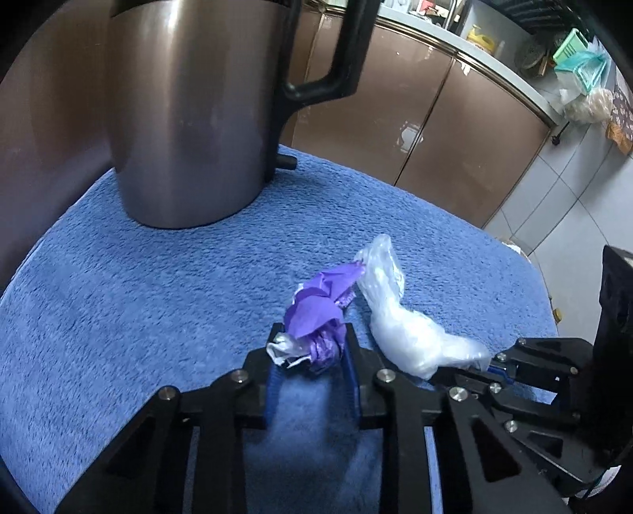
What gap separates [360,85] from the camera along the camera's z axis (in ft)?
2.12

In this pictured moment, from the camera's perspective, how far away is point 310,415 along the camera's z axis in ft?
0.36

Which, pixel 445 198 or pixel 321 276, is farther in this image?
pixel 445 198

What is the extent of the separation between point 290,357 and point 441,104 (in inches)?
34.81

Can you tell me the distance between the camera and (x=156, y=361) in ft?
0.35

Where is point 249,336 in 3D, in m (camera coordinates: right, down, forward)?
(-0.036, 0.040, 0.131)

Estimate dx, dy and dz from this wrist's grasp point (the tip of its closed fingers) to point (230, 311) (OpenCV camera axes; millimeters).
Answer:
(-49, -8, 7)

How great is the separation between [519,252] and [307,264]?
0.87m

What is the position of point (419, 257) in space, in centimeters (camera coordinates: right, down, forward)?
(9.6, -0.8, 20.3)

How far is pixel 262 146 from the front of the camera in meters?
0.17

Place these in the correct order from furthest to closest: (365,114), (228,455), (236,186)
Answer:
1. (365,114)
2. (236,186)
3. (228,455)

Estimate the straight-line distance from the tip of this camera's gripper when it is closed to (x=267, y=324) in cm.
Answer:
2.8

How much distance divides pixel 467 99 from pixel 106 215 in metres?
0.95

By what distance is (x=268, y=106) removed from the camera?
0.15 meters

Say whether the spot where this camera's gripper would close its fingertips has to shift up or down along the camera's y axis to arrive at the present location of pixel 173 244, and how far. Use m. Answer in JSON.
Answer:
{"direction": "up", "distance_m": 0.050}

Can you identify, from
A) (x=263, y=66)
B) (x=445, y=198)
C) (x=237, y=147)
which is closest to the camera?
(x=263, y=66)

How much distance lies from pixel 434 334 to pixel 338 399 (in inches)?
2.55

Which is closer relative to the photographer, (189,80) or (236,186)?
(189,80)

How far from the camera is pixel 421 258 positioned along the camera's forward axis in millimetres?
202

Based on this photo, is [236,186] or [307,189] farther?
[307,189]

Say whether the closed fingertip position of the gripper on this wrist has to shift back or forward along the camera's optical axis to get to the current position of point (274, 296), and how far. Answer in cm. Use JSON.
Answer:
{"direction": "forward", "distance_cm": 2.0}

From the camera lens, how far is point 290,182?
0.742 ft

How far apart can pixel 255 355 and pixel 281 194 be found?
0.519 ft

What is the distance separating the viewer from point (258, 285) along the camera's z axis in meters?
0.15

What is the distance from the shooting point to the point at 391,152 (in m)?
0.80

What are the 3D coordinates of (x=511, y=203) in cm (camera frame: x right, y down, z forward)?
(78.8, -25.0, 70.3)

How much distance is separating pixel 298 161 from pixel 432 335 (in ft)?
0.73
